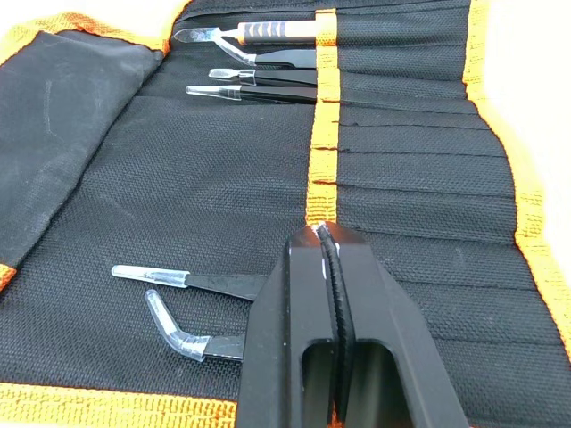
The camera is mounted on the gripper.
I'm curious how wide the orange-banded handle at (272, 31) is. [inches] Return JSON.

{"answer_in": 0.4}

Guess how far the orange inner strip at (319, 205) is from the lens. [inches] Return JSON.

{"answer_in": 4.4}

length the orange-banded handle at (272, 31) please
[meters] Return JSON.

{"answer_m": 0.038}

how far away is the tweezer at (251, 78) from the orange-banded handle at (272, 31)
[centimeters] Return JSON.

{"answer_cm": 2.9}

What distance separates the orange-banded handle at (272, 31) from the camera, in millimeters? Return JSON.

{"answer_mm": 169}

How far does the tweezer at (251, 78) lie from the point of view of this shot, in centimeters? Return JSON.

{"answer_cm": 16.1}

